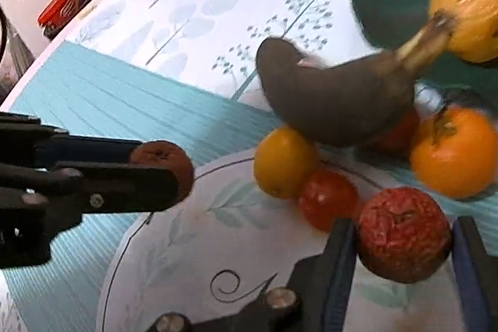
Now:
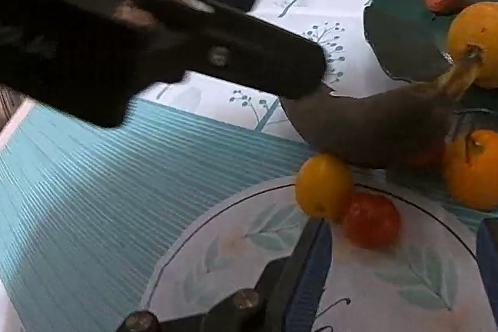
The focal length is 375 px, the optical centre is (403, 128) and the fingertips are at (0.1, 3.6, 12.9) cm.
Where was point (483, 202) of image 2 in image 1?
[454, 190]
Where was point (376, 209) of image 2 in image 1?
[335, 191]
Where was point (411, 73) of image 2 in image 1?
[391, 43]
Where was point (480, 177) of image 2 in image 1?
[449, 162]
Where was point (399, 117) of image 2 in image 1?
[356, 89]
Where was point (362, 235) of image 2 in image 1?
[319, 219]
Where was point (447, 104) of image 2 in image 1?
[407, 77]
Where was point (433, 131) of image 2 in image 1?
[393, 107]
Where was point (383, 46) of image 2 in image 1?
[368, 13]
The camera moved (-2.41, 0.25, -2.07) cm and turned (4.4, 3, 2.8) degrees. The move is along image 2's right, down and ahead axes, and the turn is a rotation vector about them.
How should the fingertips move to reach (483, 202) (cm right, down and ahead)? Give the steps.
In image 1: (454, 190)
Lens distortion: small
With the camera's turn undone = (454, 190) rotated by (-4.4, -3, -2.8) degrees = (438, 217)
Disparity in x = 438 − 483 = -45 px
Pixels from centre = 438 − 403 = 35 px
Depth = (focal length × move right − pixels from centre × move ahead) / disparity = (375 × (-2.41) − 35 × (-2.07)) / (-45) = (-903.75 − (-72.45)) / (-45) = -831.3 / (-45) = 18.5 cm
Right of the camera = (x − centre x) × depth / focal length = (483 − 403) × 18.5 / 375 = 3.9 cm
Down from the camera = (y − centre y) × depth / focal length = (202 − 128) × 18.5 / 375 = 3.7 cm
Offset = (right, down, depth) − fingertips = (3.9, 3.7, 18.5) − (0.1, 3.6, 12.9) = (3.8, 0.1, 5.6) cm
Would closing now pinch that exact spot? no
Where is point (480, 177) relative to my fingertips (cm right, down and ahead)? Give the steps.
In image 1: (449, 162)
Lens distortion: small
With the camera's turn undone = (449, 162) rotated by (-4.4, -3, -2.8) degrees = (432, 189)
Disparity in x = 432 − 480 = -48 px
Pixels from centre = 432 − 403 = 29 px
Depth = (focal length × move right − pixels from centre × move ahead) / disparity = (375 × (-2.41) − 29 × (-2.07)) / (-48) = (-903.75 − (-60.03)) / (-48) = -843.72 / (-48) = 17.6 cm
Right of the camera = (x − centre x) × depth / focal length = (480 − 403) × 17.6 / 375 = 3.6 cm
Down from the camera = (y − centre y) × depth / focal length = (177 − 128) × 17.6 / 375 = 2.3 cm
Offset = (right, down, depth) − fingertips = (3.6, 2.3, 17.6) − (0.1, 3.6, 12.9) = (3.5, -1.3, 4.7) cm
Would closing now pinch that exact spot? no
